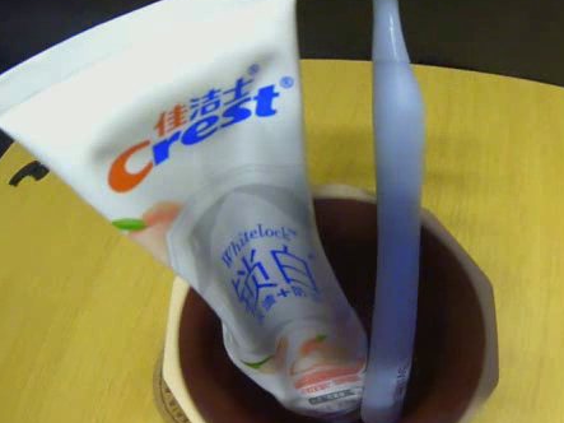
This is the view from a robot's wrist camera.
Along the viewing direction, how far away is the spot at x=429, y=9? -> around 28.8 cm
In this picture, how far from the camera is the spot at x=233, y=301? -> around 7.9 cm
Going by depth from the camera, is the spot at x=71, y=241 the nearer one relative to the spot at x=302, y=395? (yes/no) -> no
What's the camera depth reading for the spot at x=329, y=179? -> around 30.9 cm
Kindly provide the distance between the spot at x=349, y=3 and the spot at x=233, y=301. -> around 33.1 cm
Is the spot at x=36, y=292 in excess of 20 cm from the lens? (yes/no) -> yes
What is the distance between the camera and the spot at x=349, y=3? -> around 31.1 cm
